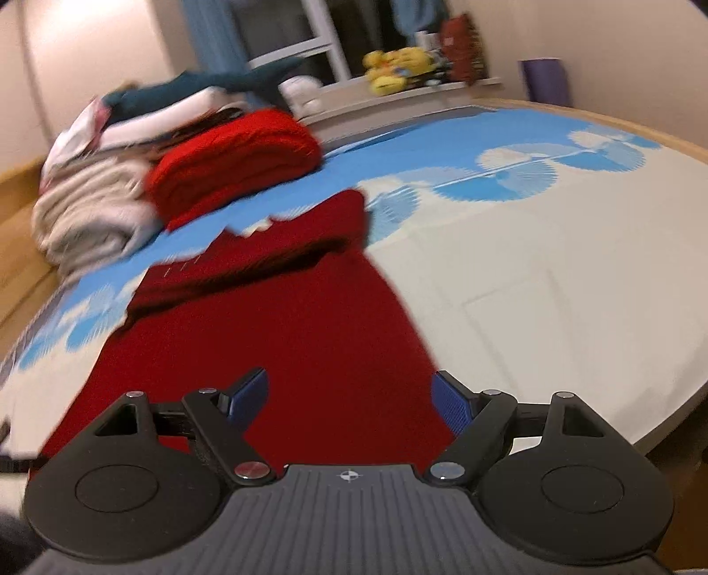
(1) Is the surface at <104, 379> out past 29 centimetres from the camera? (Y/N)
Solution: Y.
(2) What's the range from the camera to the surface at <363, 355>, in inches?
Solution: 11.9
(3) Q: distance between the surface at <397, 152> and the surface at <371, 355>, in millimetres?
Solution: 777
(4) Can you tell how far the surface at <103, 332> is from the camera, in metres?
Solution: 0.552
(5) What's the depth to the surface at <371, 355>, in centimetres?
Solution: 29.9
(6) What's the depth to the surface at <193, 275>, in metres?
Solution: 0.515
